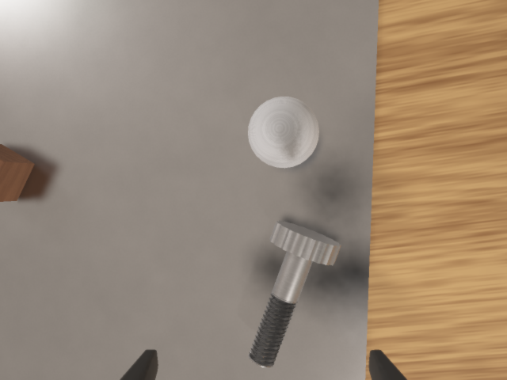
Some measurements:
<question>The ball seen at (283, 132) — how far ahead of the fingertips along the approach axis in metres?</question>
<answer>0.096m</answer>
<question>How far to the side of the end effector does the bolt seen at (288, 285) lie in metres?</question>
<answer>Right: 0.015m</answer>
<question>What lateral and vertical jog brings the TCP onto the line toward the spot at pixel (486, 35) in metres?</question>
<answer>Right: 0.126m, up: 0.109m</answer>
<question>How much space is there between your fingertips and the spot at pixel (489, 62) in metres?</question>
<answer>0.206m</answer>
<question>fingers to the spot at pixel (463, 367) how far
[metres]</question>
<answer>0.157m</answer>
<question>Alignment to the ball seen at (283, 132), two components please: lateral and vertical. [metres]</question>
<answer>Right: 0.011m, up: 0.061m</answer>
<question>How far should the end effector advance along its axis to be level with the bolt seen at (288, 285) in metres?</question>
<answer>0.081m</answer>
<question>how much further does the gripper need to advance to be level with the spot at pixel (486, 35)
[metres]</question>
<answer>0.137m</answer>
